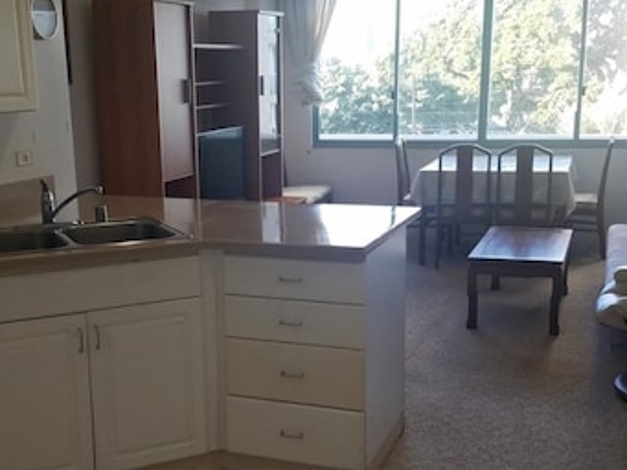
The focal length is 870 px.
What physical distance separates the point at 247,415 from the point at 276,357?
0.85 ft

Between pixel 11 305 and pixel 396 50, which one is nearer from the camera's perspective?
pixel 11 305

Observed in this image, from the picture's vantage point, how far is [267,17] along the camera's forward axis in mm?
7017

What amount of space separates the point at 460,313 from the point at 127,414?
277 centimetres

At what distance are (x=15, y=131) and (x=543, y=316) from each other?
3.13 metres

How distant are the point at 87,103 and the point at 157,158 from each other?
0.55m

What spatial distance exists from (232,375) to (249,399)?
103mm

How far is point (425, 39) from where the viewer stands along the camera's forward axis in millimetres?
7716

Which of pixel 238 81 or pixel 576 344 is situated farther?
pixel 238 81

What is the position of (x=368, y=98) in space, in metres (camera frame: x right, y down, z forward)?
(0.50, -1.25, 7.99)

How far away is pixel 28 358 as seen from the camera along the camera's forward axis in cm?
275

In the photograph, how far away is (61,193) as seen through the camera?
13.7ft

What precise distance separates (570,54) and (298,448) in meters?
5.32

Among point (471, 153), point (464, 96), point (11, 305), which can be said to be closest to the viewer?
point (11, 305)

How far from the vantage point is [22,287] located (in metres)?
2.72

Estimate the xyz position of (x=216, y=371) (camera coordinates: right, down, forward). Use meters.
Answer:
(-0.35, 0.49, 3.07)

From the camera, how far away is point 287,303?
2955 millimetres

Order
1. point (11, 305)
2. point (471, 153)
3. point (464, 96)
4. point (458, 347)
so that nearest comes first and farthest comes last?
point (11, 305), point (458, 347), point (471, 153), point (464, 96)

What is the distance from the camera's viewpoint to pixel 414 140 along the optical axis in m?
7.88

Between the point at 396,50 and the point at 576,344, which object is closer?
the point at 576,344

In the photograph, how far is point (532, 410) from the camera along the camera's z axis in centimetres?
374

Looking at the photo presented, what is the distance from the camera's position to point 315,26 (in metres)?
7.83

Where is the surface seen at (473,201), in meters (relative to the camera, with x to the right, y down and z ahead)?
(1.18, -0.25, 6.52)
